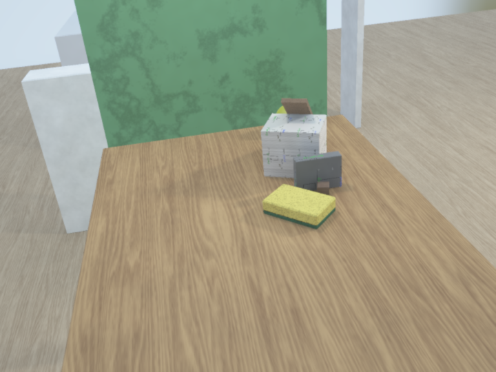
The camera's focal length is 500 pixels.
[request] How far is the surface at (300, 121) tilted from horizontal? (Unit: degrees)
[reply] 0
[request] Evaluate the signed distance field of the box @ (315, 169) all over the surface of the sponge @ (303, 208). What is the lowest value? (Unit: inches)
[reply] 0.7
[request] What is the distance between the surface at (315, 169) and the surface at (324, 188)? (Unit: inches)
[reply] 1.4
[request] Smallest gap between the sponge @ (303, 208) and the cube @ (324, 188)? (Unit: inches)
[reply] 0.8
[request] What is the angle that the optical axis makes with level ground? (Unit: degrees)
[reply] 29
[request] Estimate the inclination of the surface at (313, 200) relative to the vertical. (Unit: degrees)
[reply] 90
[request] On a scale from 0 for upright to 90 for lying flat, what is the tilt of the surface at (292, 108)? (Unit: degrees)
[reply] 48
